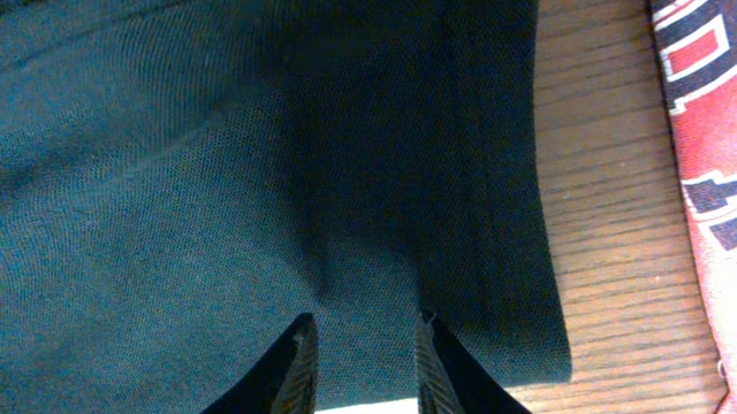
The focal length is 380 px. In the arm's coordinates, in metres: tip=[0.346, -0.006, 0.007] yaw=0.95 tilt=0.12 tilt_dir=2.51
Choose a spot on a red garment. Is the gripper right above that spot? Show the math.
Red garment: at (694, 23)
Going straight down, the gripper lands at: (364, 307)
Gap right in the picture ≈ 0.070 m
Gap up in the picture ≈ 0.076 m
Picture right, in the arm's axes = (cos(yaw), sin(yaw)) = (cos(0.95), sin(0.95)) = (0.582, 0.813)
Picture up, in the arm's axes = (-sin(yaw), cos(yaw)) = (-0.813, 0.582)
Move = gap right × picture right + gap up × picture up = 0.070 × (0.582, 0.813) + 0.076 × (-0.813, 0.582) = (-0.021, 0.101) m
Target = tip + move = (0.346, -0.006) + (-0.021, 0.101) = (0.325, 0.095) m
Length of the move = √((-0.021)² + 0.101²) = 0.103 m
Lined up (within 0.02 m)? 0.103 ≥ 0.02, so no
